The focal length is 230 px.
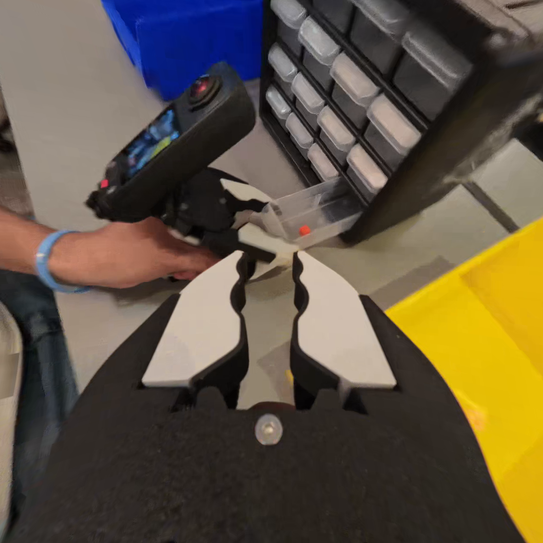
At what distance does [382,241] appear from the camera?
318 mm

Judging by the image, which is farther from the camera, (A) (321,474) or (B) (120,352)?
(B) (120,352)

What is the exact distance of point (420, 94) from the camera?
165mm

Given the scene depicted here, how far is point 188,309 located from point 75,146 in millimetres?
402

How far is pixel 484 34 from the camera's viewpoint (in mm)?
116

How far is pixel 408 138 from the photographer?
17.8 cm

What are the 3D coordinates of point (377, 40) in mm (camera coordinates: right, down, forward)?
(82, -178, 176)

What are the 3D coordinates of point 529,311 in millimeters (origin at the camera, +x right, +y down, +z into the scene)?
(296, 46, 261)

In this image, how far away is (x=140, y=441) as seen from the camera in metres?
0.047

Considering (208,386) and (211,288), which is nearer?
(208,386)

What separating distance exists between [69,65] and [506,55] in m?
0.590

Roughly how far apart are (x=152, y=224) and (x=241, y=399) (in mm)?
191

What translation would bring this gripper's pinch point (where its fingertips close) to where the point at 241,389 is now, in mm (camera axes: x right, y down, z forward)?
(-30, 133, 95)

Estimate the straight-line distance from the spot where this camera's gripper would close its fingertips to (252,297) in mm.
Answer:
139

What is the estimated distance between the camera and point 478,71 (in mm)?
123

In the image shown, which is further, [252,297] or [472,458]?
[252,297]

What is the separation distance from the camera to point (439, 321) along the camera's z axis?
0.921 ft

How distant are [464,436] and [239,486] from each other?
2.00 inches

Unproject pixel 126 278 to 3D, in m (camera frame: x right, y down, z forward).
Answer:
(-0.124, 0.006, 0.195)

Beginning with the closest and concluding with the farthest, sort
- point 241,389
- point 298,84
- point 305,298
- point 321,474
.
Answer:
point 321,474 < point 305,298 < point 241,389 < point 298,84

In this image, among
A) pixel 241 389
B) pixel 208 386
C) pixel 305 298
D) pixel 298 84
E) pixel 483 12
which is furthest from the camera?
pixel 298 84

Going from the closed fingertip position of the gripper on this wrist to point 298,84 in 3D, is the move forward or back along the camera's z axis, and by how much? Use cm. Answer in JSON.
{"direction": "forward", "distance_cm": 12.2}

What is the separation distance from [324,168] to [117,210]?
0.762ft

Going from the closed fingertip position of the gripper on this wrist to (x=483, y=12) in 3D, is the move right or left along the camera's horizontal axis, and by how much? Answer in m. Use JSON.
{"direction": "right", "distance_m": 0.109}

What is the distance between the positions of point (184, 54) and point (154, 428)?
45.9 centimetres

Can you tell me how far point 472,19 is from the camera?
0.386 feet

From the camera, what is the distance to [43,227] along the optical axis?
0.199m
